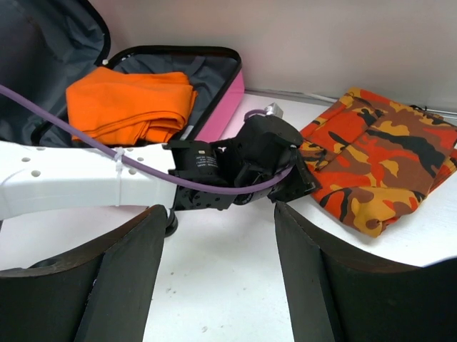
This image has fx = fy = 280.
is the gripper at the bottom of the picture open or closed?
open
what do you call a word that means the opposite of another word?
a word that means the opposite of another is called an antonym.
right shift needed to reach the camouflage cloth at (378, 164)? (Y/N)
Y
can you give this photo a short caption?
robot arm beside folded cloths and an open case
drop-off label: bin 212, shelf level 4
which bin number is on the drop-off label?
bin 212
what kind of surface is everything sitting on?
a plain white surface
